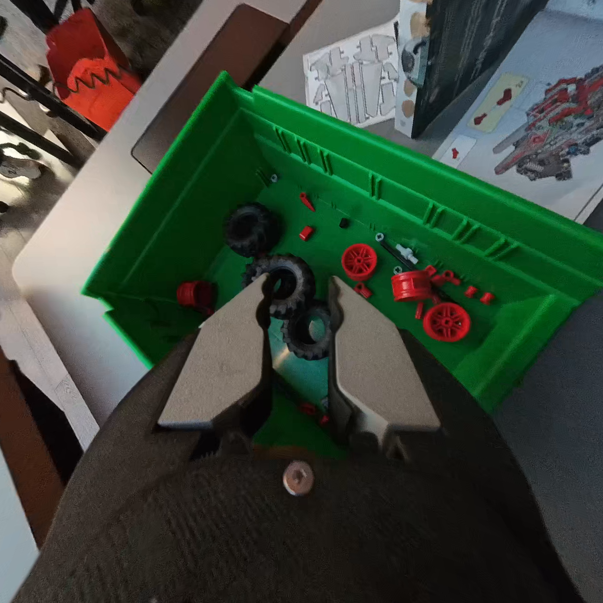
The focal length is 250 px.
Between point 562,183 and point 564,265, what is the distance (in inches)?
4.60

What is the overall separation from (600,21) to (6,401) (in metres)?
0.67

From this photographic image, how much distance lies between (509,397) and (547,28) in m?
0.31

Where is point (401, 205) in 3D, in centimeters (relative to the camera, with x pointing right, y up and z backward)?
(7.5, 7.1, -18.8)

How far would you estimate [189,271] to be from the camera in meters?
0.28

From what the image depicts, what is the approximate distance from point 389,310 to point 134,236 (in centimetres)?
23.3

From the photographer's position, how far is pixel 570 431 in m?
0.19

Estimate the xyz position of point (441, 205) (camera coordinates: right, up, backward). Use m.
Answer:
(0.090, 0.062, -0.162)

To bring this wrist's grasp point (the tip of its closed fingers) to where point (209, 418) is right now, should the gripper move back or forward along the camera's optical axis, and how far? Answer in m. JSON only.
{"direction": "back", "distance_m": 0.088}

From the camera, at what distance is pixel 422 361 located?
0.264 feet

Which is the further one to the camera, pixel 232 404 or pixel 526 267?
pixel 526 267

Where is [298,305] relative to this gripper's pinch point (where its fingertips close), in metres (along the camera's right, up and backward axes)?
(-0.002, -0.018, -0.052)

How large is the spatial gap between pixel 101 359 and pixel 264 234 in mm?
271

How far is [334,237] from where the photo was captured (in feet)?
0.85

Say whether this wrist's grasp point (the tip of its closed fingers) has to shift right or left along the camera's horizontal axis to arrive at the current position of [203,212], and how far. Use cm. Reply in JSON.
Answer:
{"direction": "left", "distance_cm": 9.7}

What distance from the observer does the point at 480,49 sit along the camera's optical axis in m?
0.21

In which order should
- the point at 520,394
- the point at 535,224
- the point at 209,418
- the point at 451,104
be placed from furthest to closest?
1. the point at 451,104
2. the point at 520,394
3. the point at 535,224
4. the point at 209,418

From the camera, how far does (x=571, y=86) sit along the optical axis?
20.8cm

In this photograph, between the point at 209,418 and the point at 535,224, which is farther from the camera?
the point at 535,224

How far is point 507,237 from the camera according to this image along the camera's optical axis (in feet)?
0.49

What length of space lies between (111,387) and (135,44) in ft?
6.77

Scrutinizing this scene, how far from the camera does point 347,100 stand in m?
0.28

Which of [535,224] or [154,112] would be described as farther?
[154,112]

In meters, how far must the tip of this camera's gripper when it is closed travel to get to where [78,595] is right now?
0.13

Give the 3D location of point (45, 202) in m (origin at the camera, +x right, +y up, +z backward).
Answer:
(-1.545, 0.597, -1.528)

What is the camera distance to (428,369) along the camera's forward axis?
7.8 centimetres

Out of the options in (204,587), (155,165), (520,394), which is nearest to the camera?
(204,587)
